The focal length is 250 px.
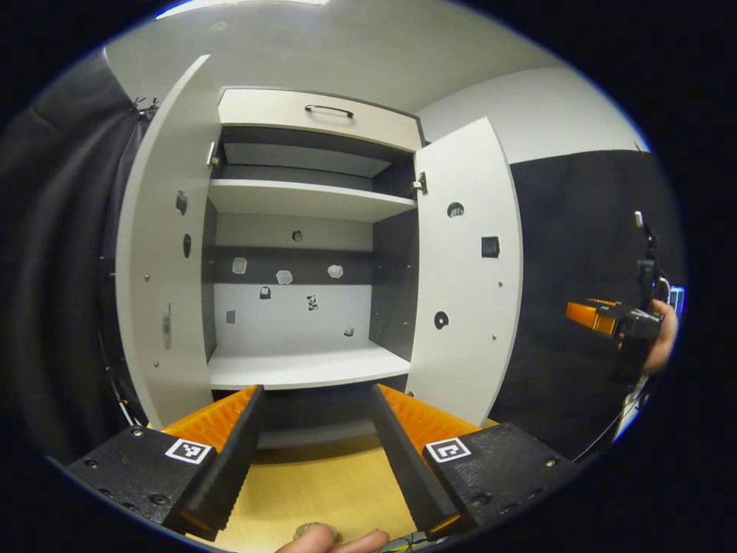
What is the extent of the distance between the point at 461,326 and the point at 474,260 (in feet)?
0.45

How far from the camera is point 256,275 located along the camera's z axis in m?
0.64

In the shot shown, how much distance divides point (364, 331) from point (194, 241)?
61.4 centimetres

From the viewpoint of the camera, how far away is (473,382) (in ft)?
1.25

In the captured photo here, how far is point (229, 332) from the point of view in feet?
1.98

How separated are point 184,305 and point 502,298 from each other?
1.559ft

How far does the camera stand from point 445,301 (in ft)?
1.56

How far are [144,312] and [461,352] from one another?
47.8 cm

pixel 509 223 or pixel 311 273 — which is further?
pixel 311 273

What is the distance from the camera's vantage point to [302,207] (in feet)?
1.96

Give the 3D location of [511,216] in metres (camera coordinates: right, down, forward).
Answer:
(0.233, -0.105, 0.334)

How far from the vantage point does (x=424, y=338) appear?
0.52m

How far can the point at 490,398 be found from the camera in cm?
33.6

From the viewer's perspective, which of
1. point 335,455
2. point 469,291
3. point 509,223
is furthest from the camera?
point 335,455

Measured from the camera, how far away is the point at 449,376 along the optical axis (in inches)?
17.16

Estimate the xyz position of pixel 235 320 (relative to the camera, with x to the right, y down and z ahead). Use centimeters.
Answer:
(-37.3, 14.4, 61.0)

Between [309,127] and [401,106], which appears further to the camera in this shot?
[401,106]

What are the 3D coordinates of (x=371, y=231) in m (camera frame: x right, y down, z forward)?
(0.012, -0.167, 0.796)

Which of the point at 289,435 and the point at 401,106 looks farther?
the point at 401,106

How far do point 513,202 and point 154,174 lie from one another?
46.3 cm

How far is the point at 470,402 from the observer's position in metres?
0.37

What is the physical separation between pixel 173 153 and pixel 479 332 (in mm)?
524

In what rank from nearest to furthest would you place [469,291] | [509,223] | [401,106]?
1. [509,223]
2. [469,291]
3. [401,106]
